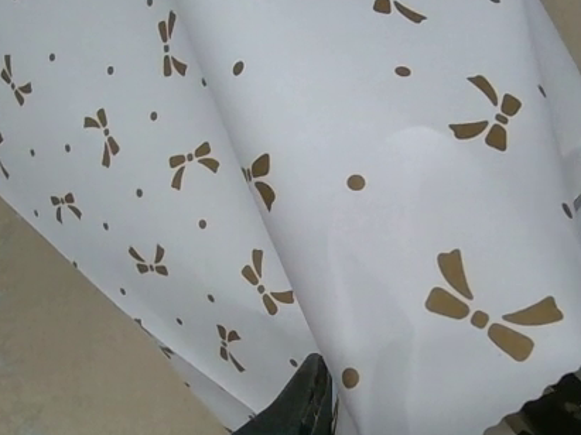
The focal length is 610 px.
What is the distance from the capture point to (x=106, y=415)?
0.371m

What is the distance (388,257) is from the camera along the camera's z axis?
0.113 meters

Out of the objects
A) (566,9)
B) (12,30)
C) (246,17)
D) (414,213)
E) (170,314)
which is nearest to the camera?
(414,213)

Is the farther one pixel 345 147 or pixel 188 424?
pixel 188 424

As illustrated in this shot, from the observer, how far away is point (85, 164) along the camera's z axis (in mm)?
221

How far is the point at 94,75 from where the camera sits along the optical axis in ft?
0.703

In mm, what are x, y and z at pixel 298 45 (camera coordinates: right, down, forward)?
(2, -37, 137)

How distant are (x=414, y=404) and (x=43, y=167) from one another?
0.181 m

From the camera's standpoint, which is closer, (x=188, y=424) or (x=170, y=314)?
(x=170, y=314)

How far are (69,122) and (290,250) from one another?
132 millimetres

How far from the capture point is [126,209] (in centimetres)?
21.0

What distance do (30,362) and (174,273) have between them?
228mm

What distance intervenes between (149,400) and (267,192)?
0.915 feet

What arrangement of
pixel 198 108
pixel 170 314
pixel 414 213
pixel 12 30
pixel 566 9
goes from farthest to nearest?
pixel 566 9 > pixel 12 30 > pixel 170 314 > pixel 198 108 > pixel 414 213

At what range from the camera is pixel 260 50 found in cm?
14.0

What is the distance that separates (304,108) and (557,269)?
0.198 feet

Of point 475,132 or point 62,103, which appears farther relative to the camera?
point 62,103

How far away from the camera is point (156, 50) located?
0.197m

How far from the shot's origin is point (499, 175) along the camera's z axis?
114 millimetres

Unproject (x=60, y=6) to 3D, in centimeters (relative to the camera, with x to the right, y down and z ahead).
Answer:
(-7.6, -7.0, 22.2)

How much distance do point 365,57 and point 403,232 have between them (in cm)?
4.1

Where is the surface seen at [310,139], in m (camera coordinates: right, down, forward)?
(0.004, -0.016, 0.126)

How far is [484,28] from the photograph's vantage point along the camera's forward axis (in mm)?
133
